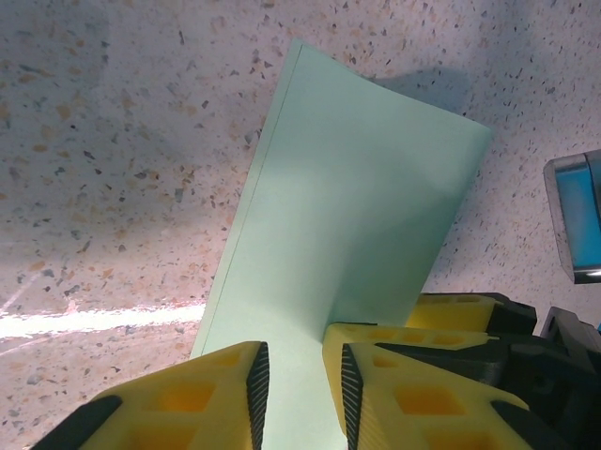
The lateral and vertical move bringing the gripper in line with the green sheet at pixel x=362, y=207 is 0.022m to the right and 0.014m up.
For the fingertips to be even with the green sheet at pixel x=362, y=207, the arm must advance 0.063m.
